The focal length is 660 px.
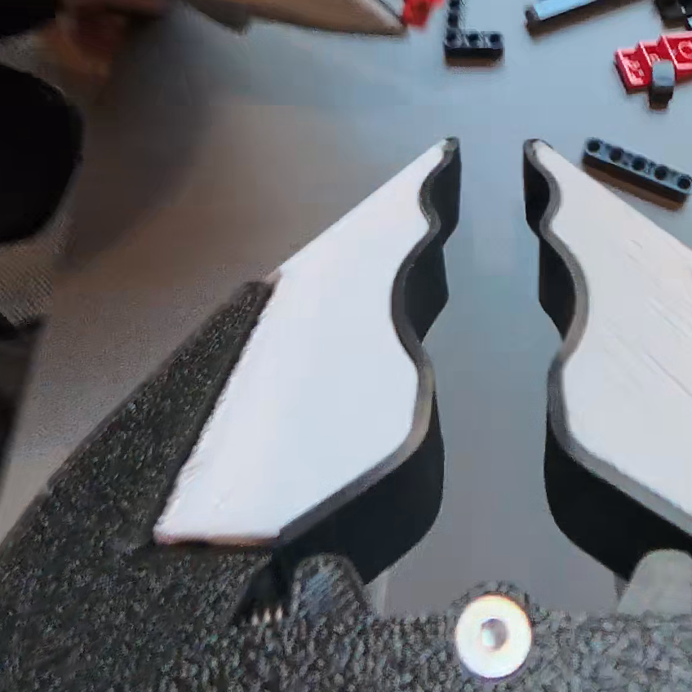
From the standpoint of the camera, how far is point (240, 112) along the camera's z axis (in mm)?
243

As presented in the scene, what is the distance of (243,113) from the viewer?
0.797 ft

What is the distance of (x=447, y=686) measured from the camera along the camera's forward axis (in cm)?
5.4

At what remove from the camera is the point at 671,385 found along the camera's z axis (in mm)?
74

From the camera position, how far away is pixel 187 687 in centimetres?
5.8

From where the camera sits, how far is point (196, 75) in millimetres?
251

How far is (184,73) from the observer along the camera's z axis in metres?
0.253

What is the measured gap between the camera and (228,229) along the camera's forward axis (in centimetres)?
23.3

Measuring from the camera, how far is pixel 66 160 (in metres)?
0.271
